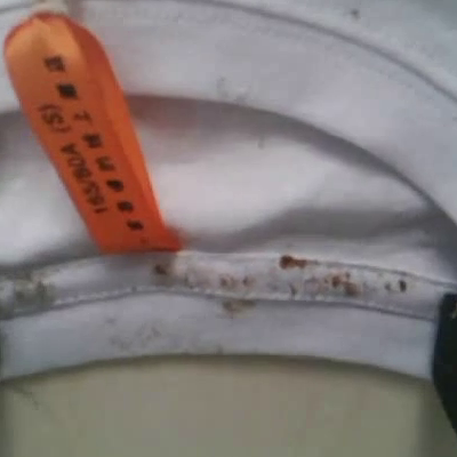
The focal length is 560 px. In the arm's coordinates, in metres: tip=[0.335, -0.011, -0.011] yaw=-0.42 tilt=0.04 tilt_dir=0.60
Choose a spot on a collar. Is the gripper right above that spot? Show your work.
Collar: at (306, 325)
Where the gripper would land: (220, 333)
Error right in the image ~ 0.018 m
Error up in the image ~ 0.001 m
Image right, in the arm's axes = (cos(yaw), sin(yaw)) = (cos(-0.42), sin(-0.42)) = (0.913, -0.408)
Image up, in the arm's axes = (-sin(yaw), cos(yaw)) = (0.408, 0.913)
Move = error right * image right + error up * image up = 0.018 * (0.913, -0.408) + 0.001 * (0.408, 0.913) = (0.017, -0.006) m
Goal = tip + move = (0.335, -0.011) + (0.017, -0.006) = (0.352, -0.017) m
Length of the move = sqrt(0.017**2 + (-0.006)**2) = 0.018 m
Lined up (within 0.02 m)? 0.018 < 0.02, so yes
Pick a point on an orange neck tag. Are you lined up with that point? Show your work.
Orange neck tag: at (90, 153)
Where the gripper would land: (220, 333)
Error right in the image ~ -0.023 m
Error up in the image ~ 0.044 m
Image right, in the arm's axes = (cos(yaw), sin(yaw)) = (cos(-0.42), sin(-0.42)) = (0.913, -0.408)
Image up, in the arm's axes = (-sin(yaw), cos(yaw)) = (0.408, 0.913)
Move = error right * image right + error up * image up = -0.023 * (0.913, -0.408) + 0.044 * (0.408, 0.913) = (-0.003, 0.050) m
Goal = tip + move = (0.335, -0.011) + (-0.003, 0.050) = (0.332, 0.039) m
Length of the move = sqrt((-0.003)**2 + 0.050**2) = 0.050 m
Lined up (within 0.02 m)? 0.050 >= 0.02, so no
